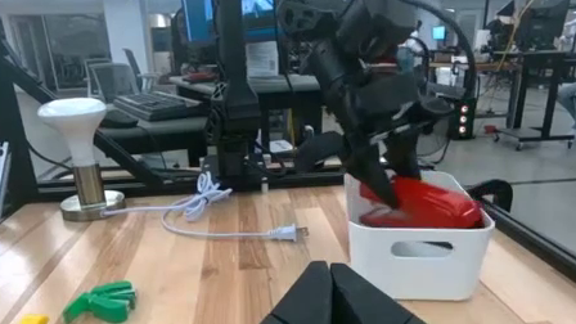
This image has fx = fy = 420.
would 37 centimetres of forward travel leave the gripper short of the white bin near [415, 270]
Nope.
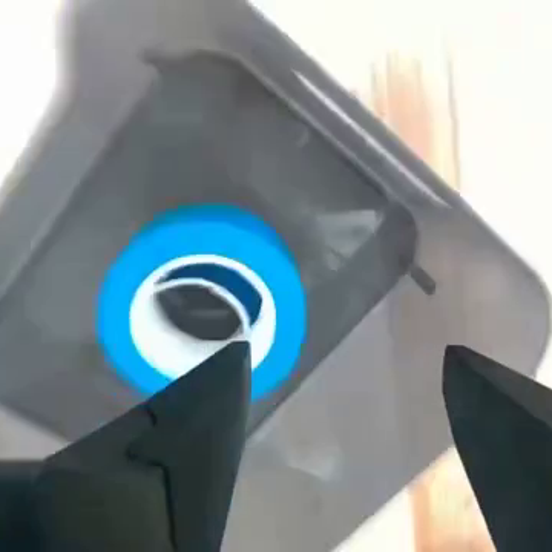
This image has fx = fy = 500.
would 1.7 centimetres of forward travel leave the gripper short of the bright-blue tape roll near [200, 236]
Yep.
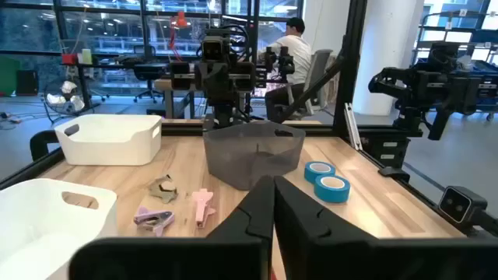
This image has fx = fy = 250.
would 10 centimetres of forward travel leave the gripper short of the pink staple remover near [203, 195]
Yep.
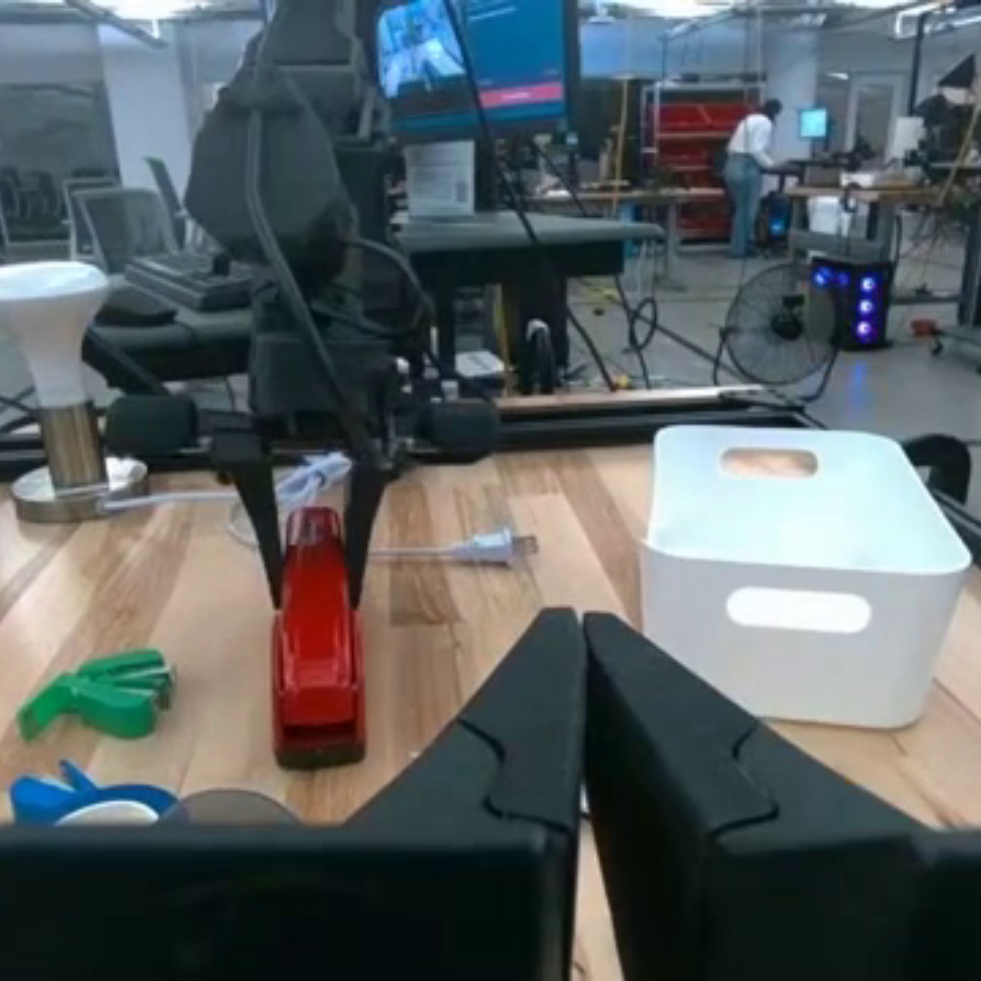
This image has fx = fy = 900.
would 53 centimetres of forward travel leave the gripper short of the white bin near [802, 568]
Nope.
